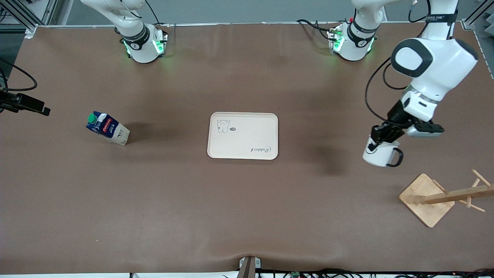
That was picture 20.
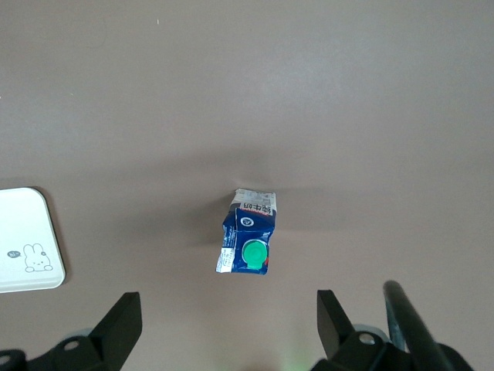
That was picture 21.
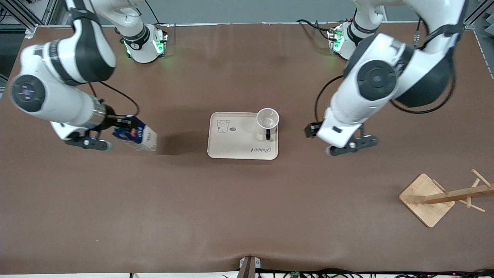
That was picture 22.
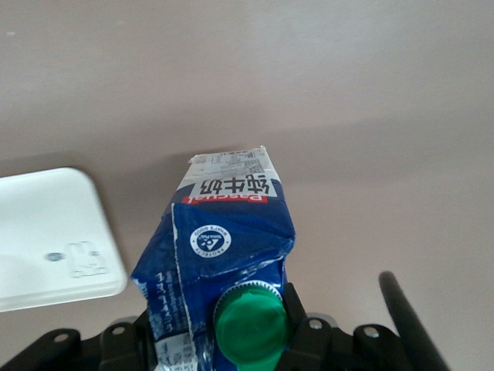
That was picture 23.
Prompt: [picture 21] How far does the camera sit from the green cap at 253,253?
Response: Approx. 382 millimeters

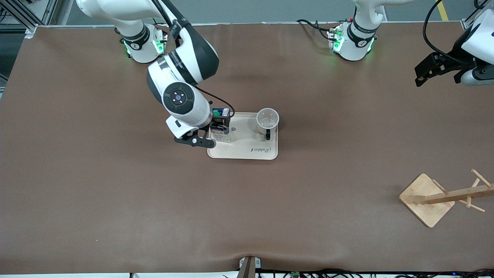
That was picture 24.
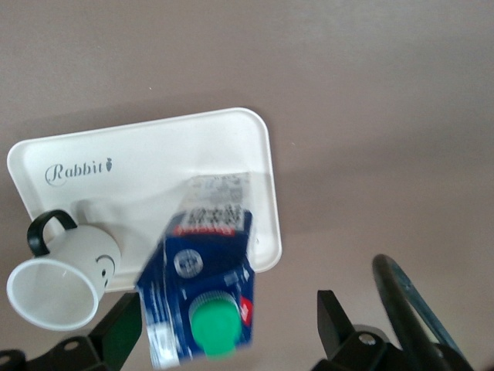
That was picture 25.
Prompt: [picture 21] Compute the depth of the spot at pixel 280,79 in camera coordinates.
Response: Approx. 525 millimeters

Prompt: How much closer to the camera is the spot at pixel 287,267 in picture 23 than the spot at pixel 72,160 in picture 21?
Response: 88 millimeters

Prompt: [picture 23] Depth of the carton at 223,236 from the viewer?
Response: Approx. 132 millimeters

